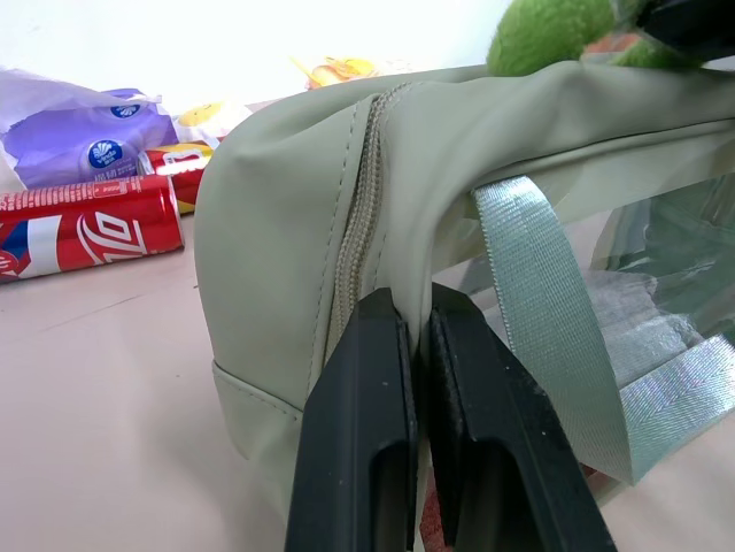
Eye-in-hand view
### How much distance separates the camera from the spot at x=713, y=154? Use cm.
Around 14.4 cm.

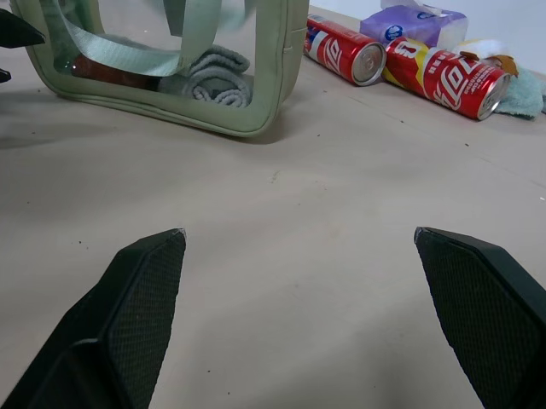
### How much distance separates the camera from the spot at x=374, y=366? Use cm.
Around 15.3 cm.

